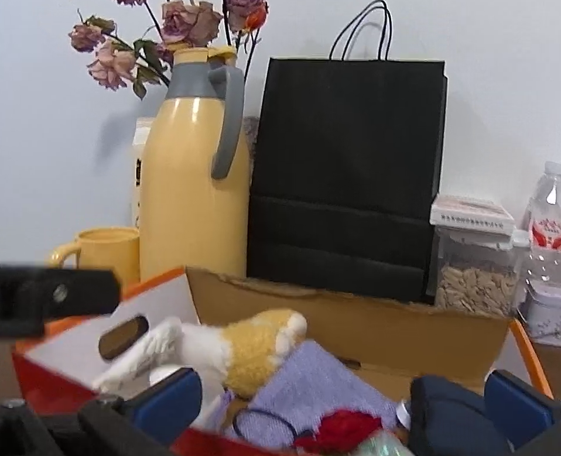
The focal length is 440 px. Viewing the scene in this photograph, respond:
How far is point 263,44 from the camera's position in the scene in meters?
0.697

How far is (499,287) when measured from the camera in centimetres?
46.8

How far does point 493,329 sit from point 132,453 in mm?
347

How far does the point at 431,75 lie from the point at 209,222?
1.038 feet

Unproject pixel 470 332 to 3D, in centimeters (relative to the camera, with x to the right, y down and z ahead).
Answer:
(16.5, 9.0, 34.6)

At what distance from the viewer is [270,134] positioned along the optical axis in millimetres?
600

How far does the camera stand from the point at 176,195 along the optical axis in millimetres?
489

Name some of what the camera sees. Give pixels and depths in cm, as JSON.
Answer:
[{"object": "plush toy", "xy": [250, 345], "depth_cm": 31.4}, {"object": "orange box", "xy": [529, 358], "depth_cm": 26.1}]

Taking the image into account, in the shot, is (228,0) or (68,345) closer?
(68,345)

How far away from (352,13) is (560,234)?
0.457 m

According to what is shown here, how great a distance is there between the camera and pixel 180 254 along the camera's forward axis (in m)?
0.497

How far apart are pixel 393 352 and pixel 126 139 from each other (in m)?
0.698

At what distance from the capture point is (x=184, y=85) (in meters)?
0.495

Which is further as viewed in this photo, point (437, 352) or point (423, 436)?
point (437, 352)

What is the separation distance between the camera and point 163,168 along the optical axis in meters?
0.489

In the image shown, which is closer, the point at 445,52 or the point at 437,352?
the point at 437,352

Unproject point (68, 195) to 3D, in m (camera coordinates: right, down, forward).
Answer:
(-0.506, -0.085, 0.947)

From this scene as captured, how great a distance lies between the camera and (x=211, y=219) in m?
0.497
